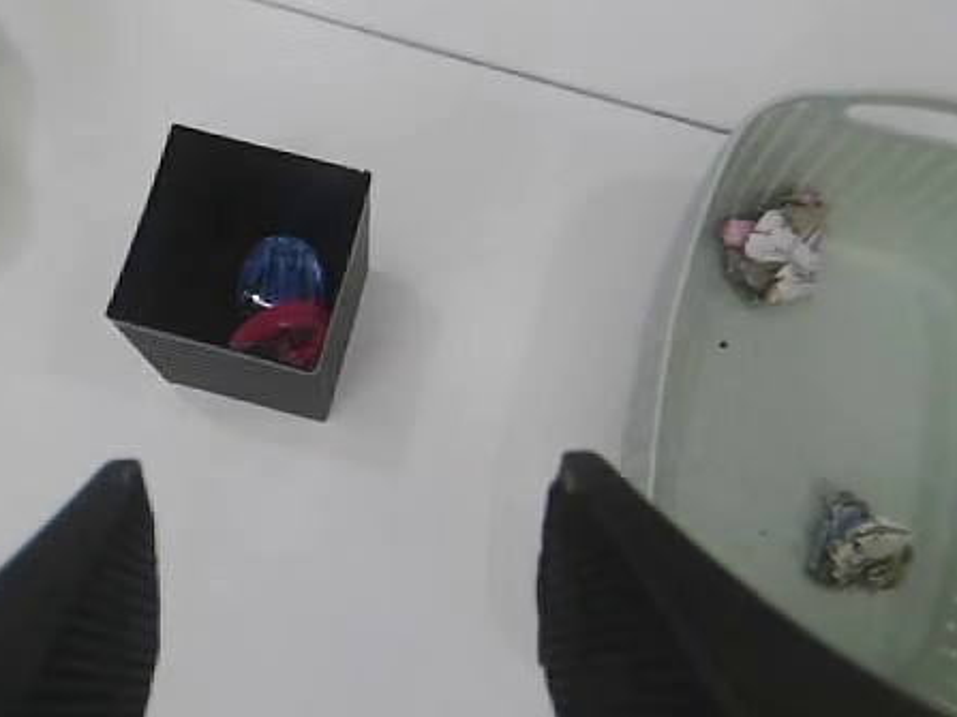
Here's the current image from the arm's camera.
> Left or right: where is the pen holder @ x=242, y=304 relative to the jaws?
left
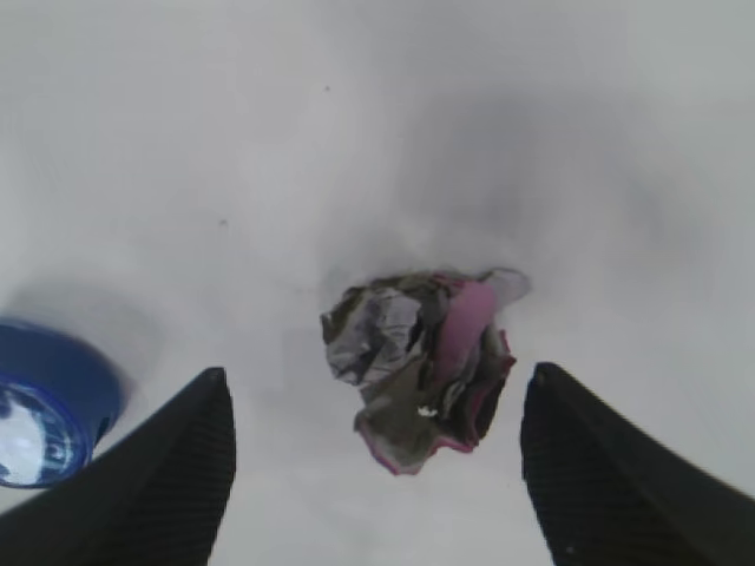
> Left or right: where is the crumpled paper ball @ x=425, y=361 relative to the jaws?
right
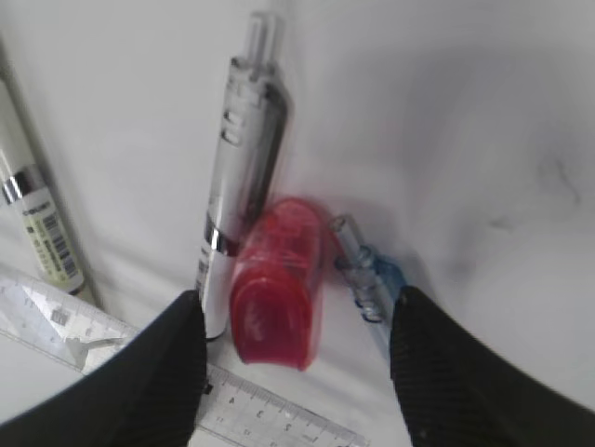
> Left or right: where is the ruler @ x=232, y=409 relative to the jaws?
left
